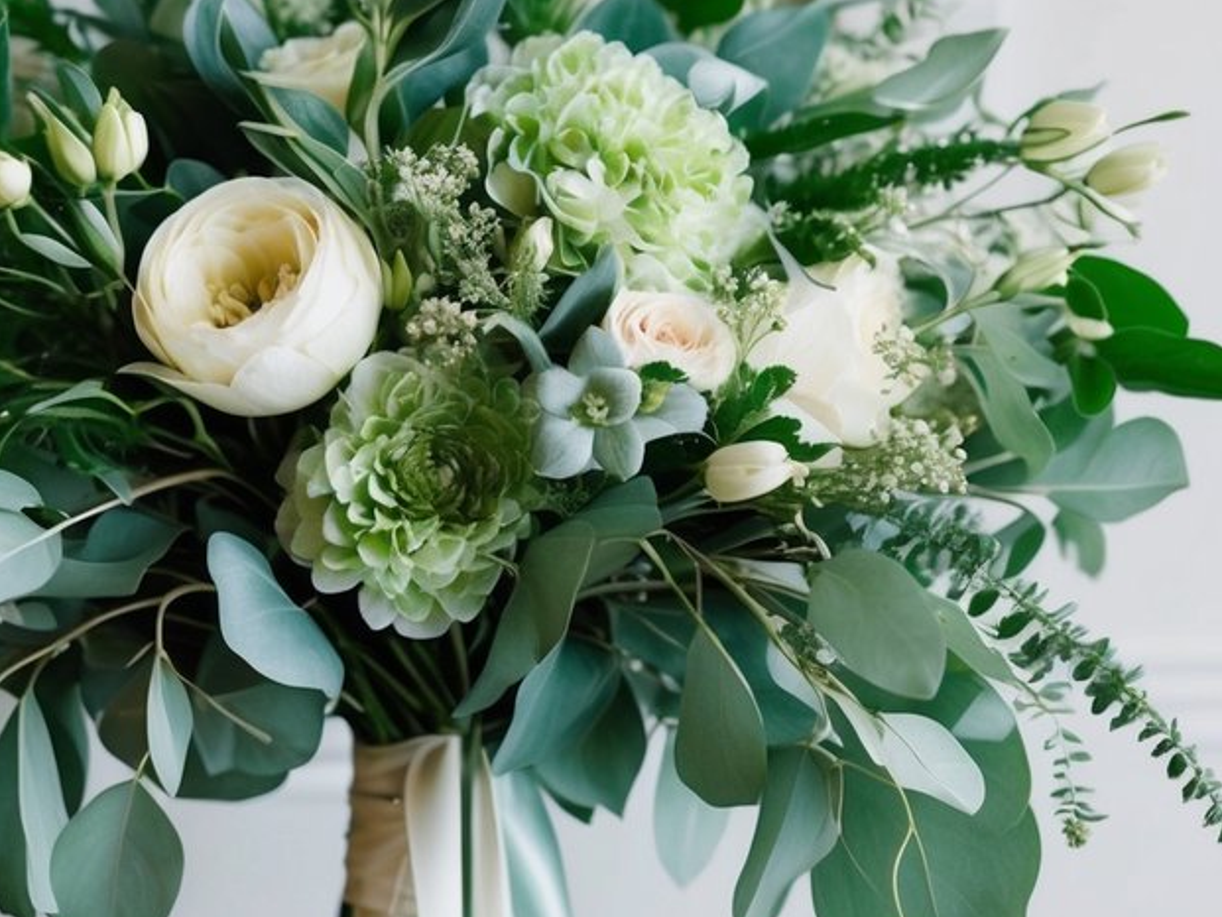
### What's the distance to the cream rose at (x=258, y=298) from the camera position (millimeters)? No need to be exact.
941 mm

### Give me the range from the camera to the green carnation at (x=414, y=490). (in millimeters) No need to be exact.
929 mm

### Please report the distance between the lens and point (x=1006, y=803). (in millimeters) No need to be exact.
952 mm

